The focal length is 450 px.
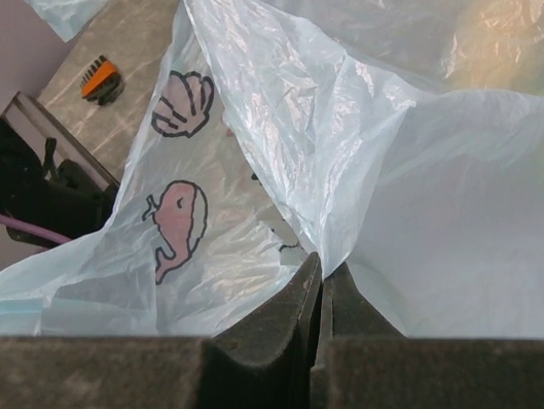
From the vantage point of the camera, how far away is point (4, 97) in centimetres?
67.5

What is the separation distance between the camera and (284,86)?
6.87 inches

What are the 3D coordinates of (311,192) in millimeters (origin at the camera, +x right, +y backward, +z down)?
(13, -149, -4)

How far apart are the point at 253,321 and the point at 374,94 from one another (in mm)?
103

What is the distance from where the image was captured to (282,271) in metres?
0.330

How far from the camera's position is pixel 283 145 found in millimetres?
163

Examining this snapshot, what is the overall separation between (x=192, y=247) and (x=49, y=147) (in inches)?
10.88

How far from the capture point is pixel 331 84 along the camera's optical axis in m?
0.168

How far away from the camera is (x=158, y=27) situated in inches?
22.02

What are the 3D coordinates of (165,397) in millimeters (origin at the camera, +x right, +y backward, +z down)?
(-7, -32, 13)

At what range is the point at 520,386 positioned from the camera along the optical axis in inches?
1.13

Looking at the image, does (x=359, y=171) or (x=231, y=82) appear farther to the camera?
(x=231, y=82)

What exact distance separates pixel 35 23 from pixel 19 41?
0.032 meters

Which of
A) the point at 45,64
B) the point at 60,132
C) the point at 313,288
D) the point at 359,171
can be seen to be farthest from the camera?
the point at 45,64

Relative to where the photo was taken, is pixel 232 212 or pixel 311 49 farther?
pixel 232 212

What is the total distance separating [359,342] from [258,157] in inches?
5.34

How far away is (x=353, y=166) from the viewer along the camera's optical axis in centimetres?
14.4

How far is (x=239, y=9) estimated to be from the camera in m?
0.195

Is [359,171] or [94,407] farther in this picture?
[359,171]

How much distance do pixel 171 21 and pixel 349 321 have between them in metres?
0.539

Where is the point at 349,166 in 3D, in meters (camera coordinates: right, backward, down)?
(0.026, -0.145, -0.012)

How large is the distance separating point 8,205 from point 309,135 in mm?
332

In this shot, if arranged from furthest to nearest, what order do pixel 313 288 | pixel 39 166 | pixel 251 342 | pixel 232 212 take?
pixel 39 166 > pixel 232 212 > pixel 313 288 > pixel 251 342
